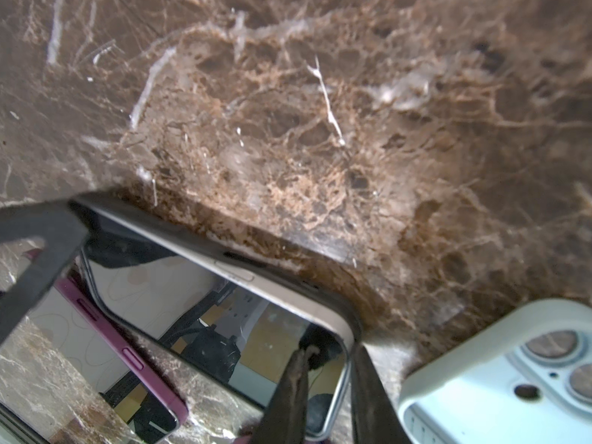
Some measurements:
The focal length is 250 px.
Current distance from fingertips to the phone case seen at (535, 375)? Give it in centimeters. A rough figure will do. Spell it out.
Seven centimetres.
